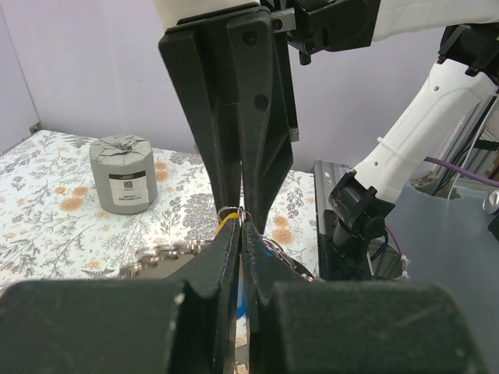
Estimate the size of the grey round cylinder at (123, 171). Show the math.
Actual span ~ 14.6 cm
Endpoints: (117, 135), (130, 213)
Apparent span = sqrt((130 - 117)**2 + (213 - 135)**2) = 79 px
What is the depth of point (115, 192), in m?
0.535
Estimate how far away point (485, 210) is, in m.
0.682
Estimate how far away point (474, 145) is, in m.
0.646
